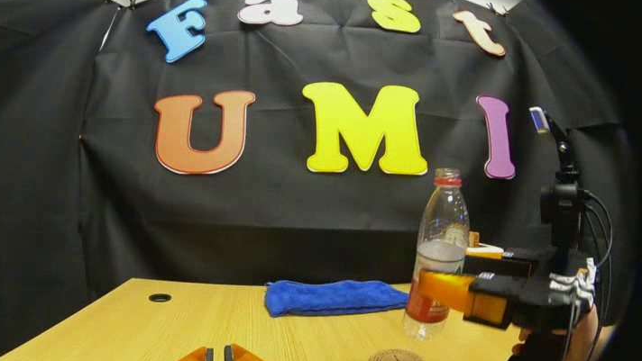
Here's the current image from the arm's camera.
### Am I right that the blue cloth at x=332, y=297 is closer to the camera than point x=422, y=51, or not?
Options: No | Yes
Yes

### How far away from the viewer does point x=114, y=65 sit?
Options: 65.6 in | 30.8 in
30.8 in

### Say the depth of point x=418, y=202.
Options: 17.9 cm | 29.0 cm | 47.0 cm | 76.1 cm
76.1 cm

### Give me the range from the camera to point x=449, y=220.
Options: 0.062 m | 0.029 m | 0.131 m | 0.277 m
0.277 m

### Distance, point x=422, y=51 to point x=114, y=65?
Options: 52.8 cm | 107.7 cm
107.7 cm

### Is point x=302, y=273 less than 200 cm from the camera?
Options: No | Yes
Yes

